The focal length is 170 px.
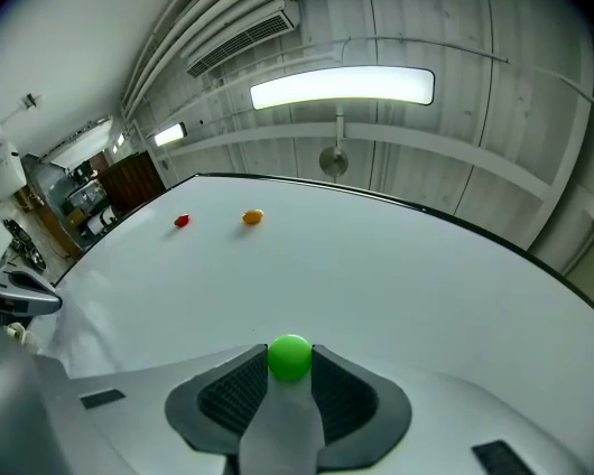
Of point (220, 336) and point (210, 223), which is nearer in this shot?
point (220, 336)

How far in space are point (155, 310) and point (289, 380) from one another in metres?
0.155

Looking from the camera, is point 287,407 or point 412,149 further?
point 412,149

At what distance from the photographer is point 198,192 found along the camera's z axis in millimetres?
379

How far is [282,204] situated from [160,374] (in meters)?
0.263

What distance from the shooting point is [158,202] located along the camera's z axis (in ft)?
1.300

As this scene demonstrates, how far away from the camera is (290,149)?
61.31 inches

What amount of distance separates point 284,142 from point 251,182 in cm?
142.2

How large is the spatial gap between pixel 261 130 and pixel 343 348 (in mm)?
1677

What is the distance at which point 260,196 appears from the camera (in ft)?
0.996

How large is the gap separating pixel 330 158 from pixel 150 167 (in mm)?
4087

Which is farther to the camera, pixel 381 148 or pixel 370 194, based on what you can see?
pixel 381 148

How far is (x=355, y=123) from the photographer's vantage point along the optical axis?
98.6 centimetres

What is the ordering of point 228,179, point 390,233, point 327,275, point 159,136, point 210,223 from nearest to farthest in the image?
point 327,275
point 390,233
point 210,223
point 228,179
point 159,136

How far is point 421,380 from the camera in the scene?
0.247ft

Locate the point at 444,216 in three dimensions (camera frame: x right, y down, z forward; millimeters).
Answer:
(225, -37, 215)

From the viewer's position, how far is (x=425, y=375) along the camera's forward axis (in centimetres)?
7.7

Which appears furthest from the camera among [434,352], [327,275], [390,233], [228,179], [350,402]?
[228,179]

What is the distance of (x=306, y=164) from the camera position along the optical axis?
157.1cm

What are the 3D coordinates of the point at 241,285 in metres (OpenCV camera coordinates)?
(-0.054, 0.046, 0.156)

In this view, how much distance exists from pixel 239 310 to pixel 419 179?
4.900 feet

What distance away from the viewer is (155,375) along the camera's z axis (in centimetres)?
9.2

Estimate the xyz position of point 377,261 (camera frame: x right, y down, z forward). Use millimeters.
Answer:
(82, 23, 162)
